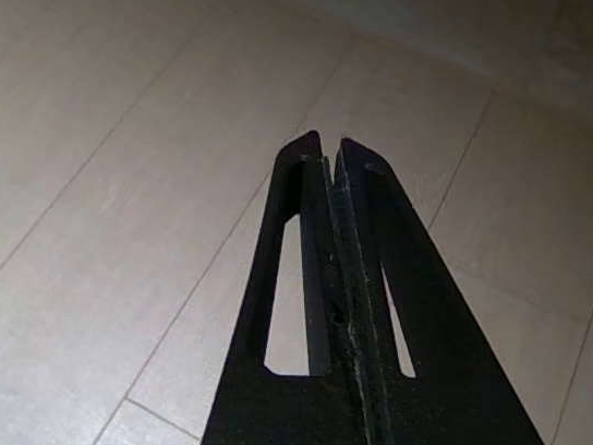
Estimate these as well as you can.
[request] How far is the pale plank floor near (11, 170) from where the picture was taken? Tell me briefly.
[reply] The pale plank floor near (11, 170) sits 823 mm from the camera.
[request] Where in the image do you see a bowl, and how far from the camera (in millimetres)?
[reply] I don't see any bowl in this image.
